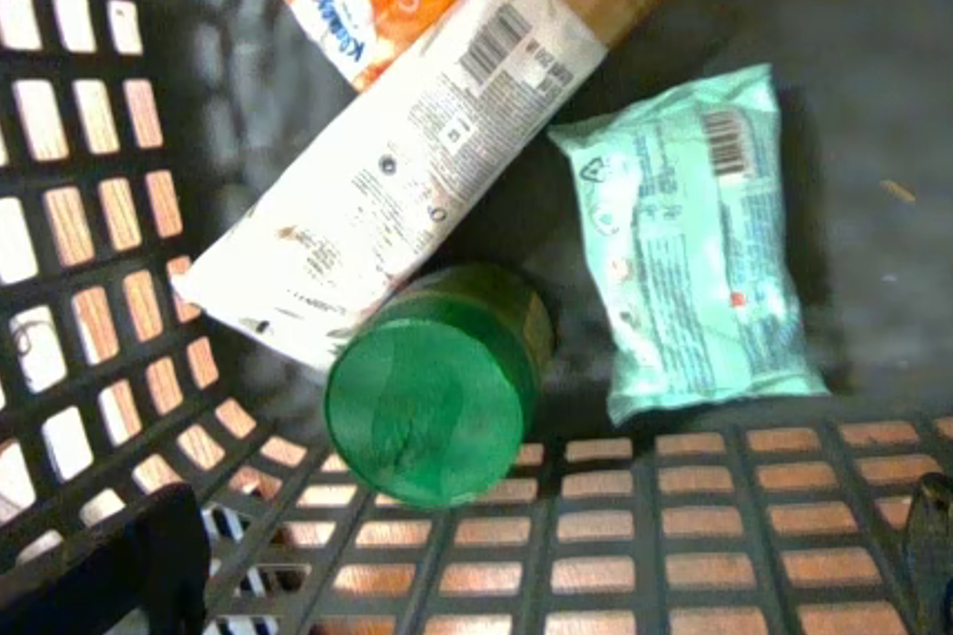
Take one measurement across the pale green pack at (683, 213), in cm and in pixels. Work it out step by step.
Real span: about 11.4 cm
Edges: (659, 96), (723, 399)
Span in pixels = sqrt((723 - 659)^2 + (399 - 96)^2) = 310 px
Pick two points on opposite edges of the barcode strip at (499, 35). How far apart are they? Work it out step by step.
Real span: about 2.6 cm
Edges: (468, 72), (519, 13)
Span in pixels = sqrt((519 - 468)^2 + (72 - 13)^2) = 78 px
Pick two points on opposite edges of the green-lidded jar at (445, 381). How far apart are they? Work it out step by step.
Real span: about 6.0 cm
Edges: (353, 342), (529, 418)
Span in pixels = sqrt((529 - 353)^2 + (418 - 342)^2) = 192 px
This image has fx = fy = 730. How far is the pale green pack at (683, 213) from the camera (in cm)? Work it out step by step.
Distance = focal length * real span / span in pixels = 730 * 11.4 / 310 = 26.8 cm
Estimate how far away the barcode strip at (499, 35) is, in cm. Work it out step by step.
Distance = focal length * real span / span in pixels = 730 * 2.6 / 78 = 24.3 cm
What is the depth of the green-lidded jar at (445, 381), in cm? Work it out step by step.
Distance = focal length * real span / span in pixels = 730 * 6.0 / 192 = 22.8 cm
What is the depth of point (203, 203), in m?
0.299
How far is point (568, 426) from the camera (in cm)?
31.3
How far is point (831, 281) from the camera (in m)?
0.293
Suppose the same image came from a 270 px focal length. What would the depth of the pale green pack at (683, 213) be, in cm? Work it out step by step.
Distance = focal length * real span / span in pixels = 270 * 11.4 / 310 = 9.9 cm
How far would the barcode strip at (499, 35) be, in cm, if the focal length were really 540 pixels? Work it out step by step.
Distance = focal length * real span / span in pixels = 540 * 2.6 / 78 = 18.0 cm
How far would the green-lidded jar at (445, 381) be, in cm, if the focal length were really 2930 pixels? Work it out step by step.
Distance = focal length * real span / span in pixels = 2930 * 6.0 / 192 = 91.6 cm
